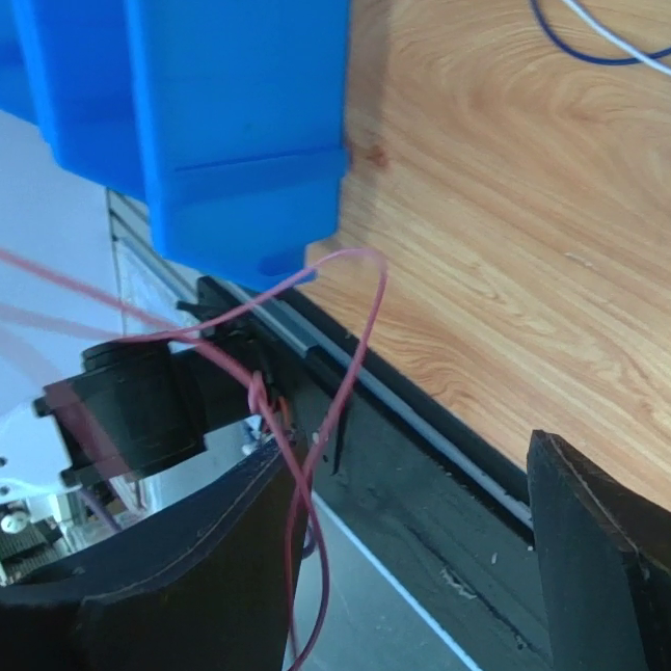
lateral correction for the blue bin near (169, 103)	left: 11 centimeters
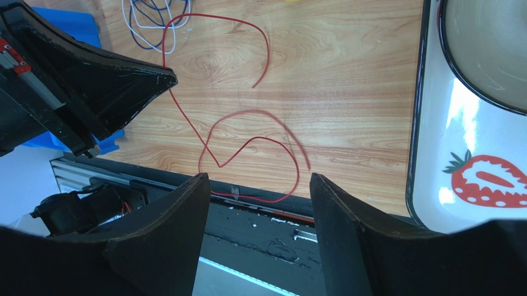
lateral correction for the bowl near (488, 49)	right: 15 centimeters
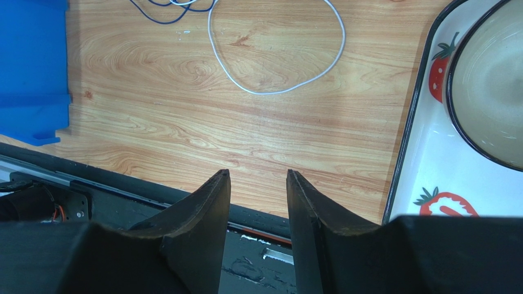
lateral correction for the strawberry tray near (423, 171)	right: 16 centimeters
